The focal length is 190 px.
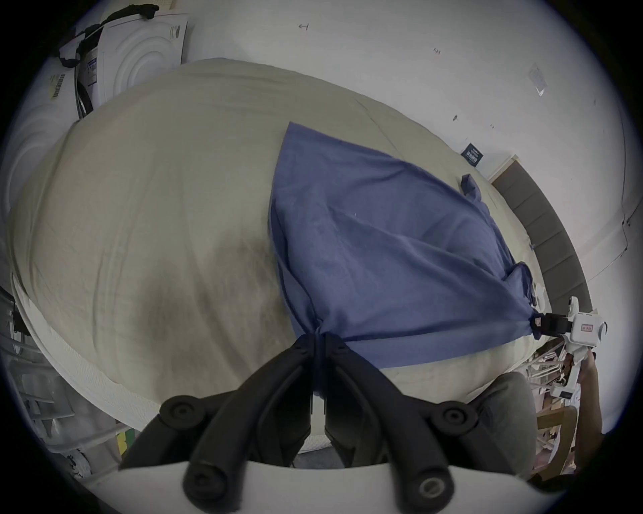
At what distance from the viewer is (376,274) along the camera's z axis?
0.567 feet

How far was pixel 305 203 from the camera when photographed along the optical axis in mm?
173

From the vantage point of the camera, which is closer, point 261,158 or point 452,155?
point 261,158

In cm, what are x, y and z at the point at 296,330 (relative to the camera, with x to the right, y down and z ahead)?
(-1.8, 5.2, 12.8)

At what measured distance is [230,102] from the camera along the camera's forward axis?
24.6 centimetres

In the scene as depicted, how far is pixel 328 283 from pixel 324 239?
0.128ft

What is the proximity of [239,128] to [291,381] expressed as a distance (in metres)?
0.297

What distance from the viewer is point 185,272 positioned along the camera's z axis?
118mm

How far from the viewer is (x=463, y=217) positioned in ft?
0.964

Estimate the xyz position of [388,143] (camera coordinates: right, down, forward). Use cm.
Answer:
(14.9, -25.8, 36.1)

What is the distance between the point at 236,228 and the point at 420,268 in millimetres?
190

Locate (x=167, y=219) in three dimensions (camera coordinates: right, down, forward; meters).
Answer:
(-0.135, -0.033, 0.128)

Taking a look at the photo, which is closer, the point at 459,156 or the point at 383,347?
the point at 383,347

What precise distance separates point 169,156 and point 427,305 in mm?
335

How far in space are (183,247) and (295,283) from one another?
9.5 cm

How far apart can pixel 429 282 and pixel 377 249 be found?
7.6cm

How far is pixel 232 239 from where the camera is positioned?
143 millimetres

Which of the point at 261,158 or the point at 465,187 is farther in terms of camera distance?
the point at 465,187

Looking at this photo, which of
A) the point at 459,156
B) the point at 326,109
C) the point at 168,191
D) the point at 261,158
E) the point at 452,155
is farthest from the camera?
the point at 459,156

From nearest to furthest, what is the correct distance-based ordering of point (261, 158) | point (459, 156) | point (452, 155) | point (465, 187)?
point (261, 158) → point (465, 187) → point (452, 155) → point (459, 156)

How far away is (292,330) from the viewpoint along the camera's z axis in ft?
0.423

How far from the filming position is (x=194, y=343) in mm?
100

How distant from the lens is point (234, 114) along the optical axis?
0.749 ft
